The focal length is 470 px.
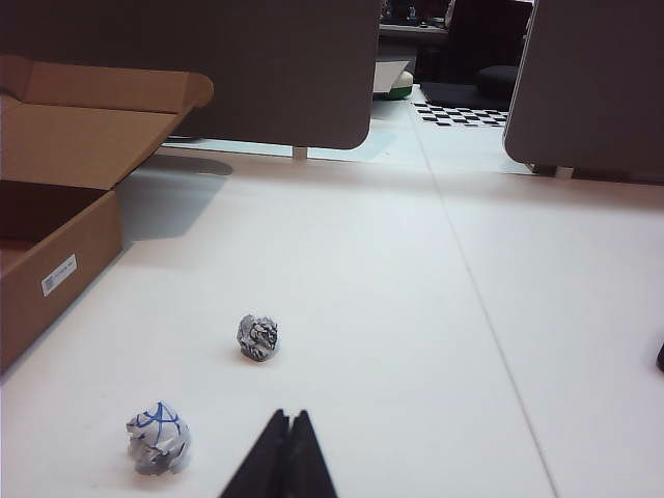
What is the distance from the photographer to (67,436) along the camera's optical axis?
0.886ft

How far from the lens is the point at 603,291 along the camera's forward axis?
0.456m

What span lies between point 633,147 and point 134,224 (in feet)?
2.291

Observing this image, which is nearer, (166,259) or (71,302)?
(71,302)

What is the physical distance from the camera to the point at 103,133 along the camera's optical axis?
52.8 cm

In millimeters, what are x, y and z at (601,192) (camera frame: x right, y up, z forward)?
(390, 82, 703)

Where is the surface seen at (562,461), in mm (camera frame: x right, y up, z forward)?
(134, -127, 282)

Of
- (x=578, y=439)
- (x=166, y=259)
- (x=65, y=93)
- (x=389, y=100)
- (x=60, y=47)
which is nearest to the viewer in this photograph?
(x=578, y=439)

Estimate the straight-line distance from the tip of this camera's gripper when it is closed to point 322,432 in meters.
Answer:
0.205

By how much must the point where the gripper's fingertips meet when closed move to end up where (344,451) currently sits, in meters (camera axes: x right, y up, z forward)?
(0.013, -0.082, 0.180)

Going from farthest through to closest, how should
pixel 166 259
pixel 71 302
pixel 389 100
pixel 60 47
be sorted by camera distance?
pixel 389 100 → pixel 60 47 → pixel 166 259 → pixel 71 302

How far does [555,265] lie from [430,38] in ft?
11.794

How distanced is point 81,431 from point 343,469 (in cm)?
15.3

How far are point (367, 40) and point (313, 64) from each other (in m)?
0.080

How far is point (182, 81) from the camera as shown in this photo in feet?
1.946

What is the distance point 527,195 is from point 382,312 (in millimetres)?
380

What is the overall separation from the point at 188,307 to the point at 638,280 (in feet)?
1.431

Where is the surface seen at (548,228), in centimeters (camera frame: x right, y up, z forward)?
(25.5, 2.3, 57.4)

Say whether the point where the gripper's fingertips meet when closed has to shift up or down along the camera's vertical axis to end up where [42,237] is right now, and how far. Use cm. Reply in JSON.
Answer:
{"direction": "up", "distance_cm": 4.7}

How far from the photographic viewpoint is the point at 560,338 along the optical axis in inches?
15.20

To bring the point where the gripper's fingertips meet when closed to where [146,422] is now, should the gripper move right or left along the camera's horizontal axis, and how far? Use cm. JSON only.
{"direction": "left", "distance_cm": 9.2}

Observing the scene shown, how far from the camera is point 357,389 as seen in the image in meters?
0.319

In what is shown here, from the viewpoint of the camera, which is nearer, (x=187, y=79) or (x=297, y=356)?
(x=297, y=356)

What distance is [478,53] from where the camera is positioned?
2658 millimetres

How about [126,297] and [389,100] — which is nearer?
[126,297]

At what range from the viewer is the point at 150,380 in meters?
0.312

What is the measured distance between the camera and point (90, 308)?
0.372 m
